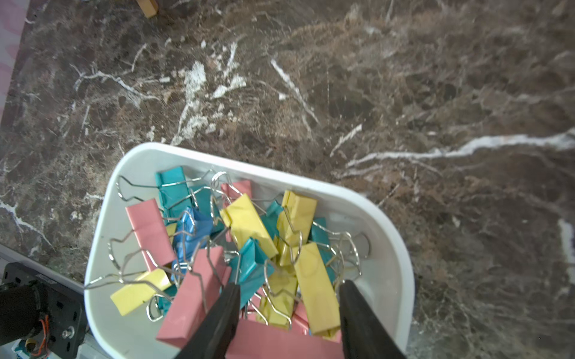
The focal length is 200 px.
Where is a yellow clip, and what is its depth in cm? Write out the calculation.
Location: (312, 290)
Opposite edges: (301, 293), (331, 285)
Span in pixels = √((331 − 301)² + (293 − 285)²) = 31 px
Physical span ≈ 1.8 cm
Depth = focal length × physical span ÷ span in pixels = 200 × 1.8 ÷ 31 = 11.6 cm
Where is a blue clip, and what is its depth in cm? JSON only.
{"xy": [250, 279], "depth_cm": 13.7}
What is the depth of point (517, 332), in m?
0.14
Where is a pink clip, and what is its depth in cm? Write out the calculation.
Location: (144, 216)
Opposite edges: (139, 203), (162, 265)
Span in pixels = √((162 − 139)² + (265 − 203)²) = 66 px
Physical span ≈ 5.0 cm
Depth = focal length × physical span ÷ span in pixels = 200 × 5.0 ÷ 66 = 15.2 cm
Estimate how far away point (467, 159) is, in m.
0.15
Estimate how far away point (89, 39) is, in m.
0.33
